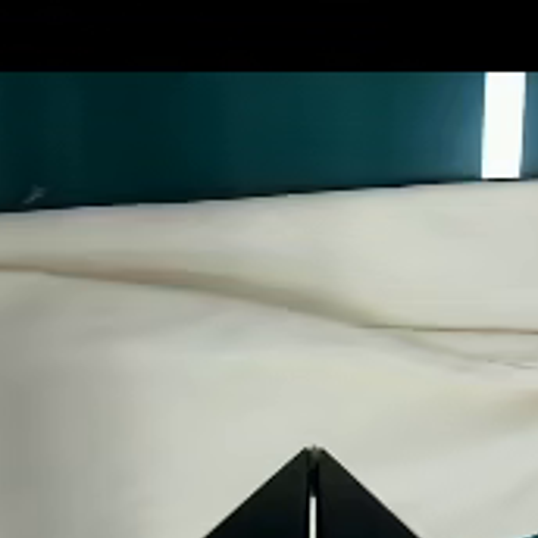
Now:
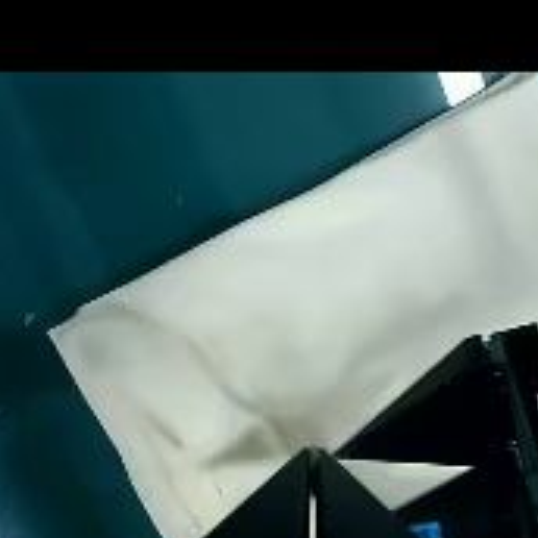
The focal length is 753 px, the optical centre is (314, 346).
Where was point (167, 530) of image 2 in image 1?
[91, 508]
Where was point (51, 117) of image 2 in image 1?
out of view
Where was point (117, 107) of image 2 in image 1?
out of view
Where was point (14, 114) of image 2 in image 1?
out of view
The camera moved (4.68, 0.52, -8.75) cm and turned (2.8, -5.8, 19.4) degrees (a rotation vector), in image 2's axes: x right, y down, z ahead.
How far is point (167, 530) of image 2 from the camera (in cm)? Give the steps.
In image 1: (91, 508)
Lens distortion: small
Corrected for the turn = (91, 508) rotated by (-2.8, 5.8, -19.4) degrees = (239, 595)
Disparity in x = 239 − 167 = 72 px
Pixels from centre = 239 − 314 = -75 px
Depth = (focal length × move right − pixels from centre × move ahead) / disparity = (753 × 4.68 − (-75) × (-8.75)) / 72 = (3524.04 − 656.25) / 72 = 2867.79 / 72 = 39.8 cm
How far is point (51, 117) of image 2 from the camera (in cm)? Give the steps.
In image 1: out of view, so can't triangulate
Depth by eye ≈ 36.1 cm
